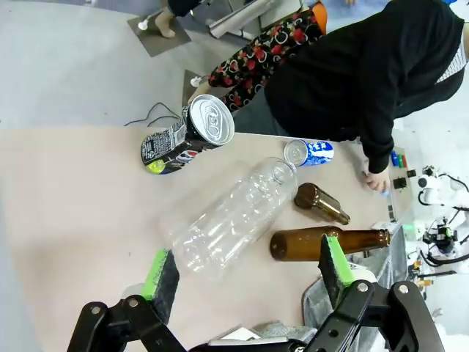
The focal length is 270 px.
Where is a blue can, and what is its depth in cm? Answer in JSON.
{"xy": [302, 153], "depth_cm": 48.7}
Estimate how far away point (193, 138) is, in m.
0.24
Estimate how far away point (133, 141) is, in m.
0.30
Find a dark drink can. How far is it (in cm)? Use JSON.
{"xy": [206, 127], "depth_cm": 23.8}
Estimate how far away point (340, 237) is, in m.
0.35
